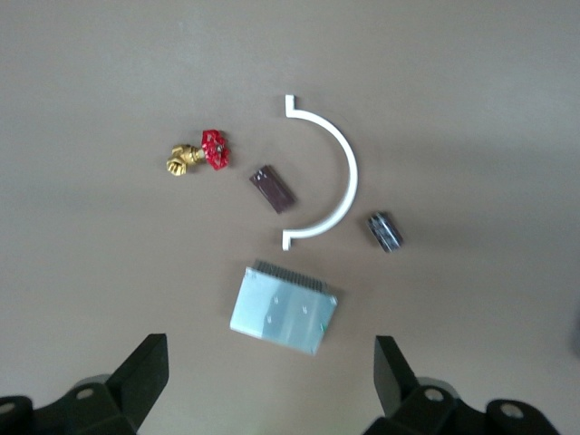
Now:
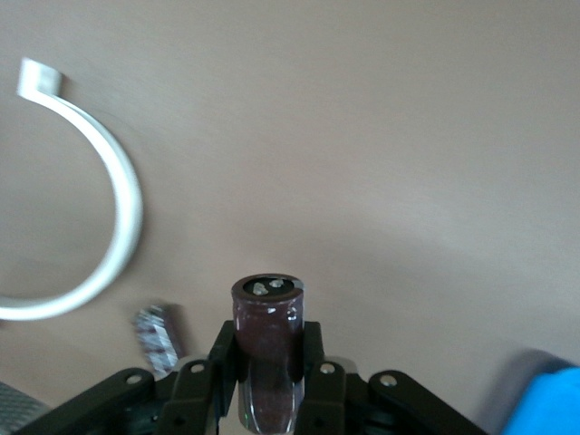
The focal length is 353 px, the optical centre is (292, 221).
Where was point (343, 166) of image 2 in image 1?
[476, 94]
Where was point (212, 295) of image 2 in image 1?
[407, 200]
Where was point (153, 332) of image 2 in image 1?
[382, 226]
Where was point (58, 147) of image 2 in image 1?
[301, 138]
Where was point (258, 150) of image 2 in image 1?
[417, 102]
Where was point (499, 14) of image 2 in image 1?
out of view
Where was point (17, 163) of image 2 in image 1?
[283, 154]
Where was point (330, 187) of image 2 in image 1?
[470, 111]
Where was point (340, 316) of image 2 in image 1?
[493, 194]
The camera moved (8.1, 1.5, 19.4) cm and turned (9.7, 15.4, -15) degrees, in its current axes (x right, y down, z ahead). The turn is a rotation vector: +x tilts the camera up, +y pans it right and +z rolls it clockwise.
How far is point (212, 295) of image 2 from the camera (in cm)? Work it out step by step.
Match in image 1: (407, 200)
Lens distortion: small
Corrected for the turn = (407, 200) rotated by (-9.7, -15.4, 15) degrees = (303, 276)
Disparity in x = 303 - 212 = 91 px
Pixels from centre = 303 - 292 = 11 px
Depth = (focal length * move right - pixels from centre * move ahead) / disparity = (353 * 8.1 - 11 * 19.4) / 91 = (2859.3 - 213.4) / 91 = 2645.9 / 91 = 29.1 cm
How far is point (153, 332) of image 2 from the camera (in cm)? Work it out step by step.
Match in image 1: (382, 226)
Lens distortion: small
Corrected for the turn = (382, 226) rotated by (-9.7, -15.4, 15) degrees = (275, 296)
Disparity in x = 275 - 153 = 122 px
Pixels from centre = 275 - 292 = -17 px
Depth = (focal length * move right - pixels from centre * move ahead) / disparity = (353 * 8.1 - (-17) * 19.4) / 122 = (2859.3 - (-329.8)) / 122 = 3189.1 / 122 = 26.1 cm
